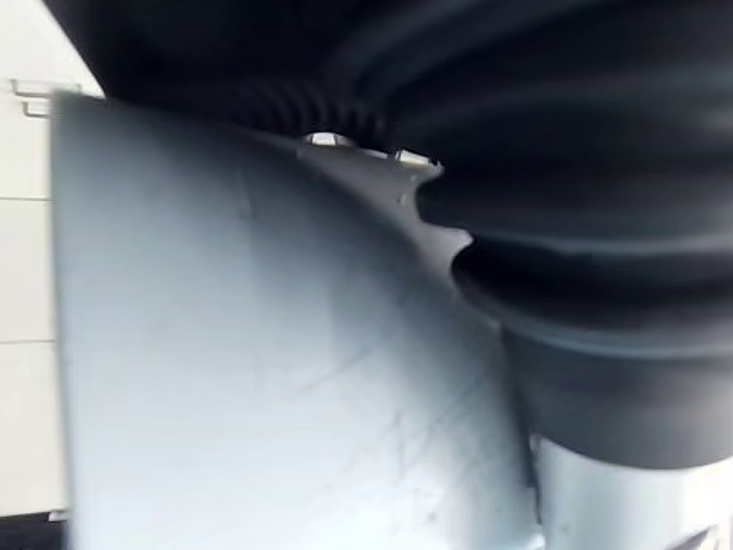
In this photo, does the spot at pixel column 262, row 108 lie less than 14 cm from the point the shot was taken from? Reply YES or NO. YES
how far the spot at pixel column 121, row 49 from the spot at pixel column 127, row 343
Use centimetres. Number only. 4.3
The spot at pixel column 488, row 407 is how far from the camera, in centimetres? Number only. 7.9
Is the spot at pixel column 93, row 547 more than 2 cm from where the picture was taken? Reply YES or NO. YES
How far away from the viewer does the spot at pixel column 393, row 52 sit, in centimetres? Number only. 5.8
Could you estimate how far the spot at pixel column 127, row 343 is from the camera, in centimetres? Number only. 6.0
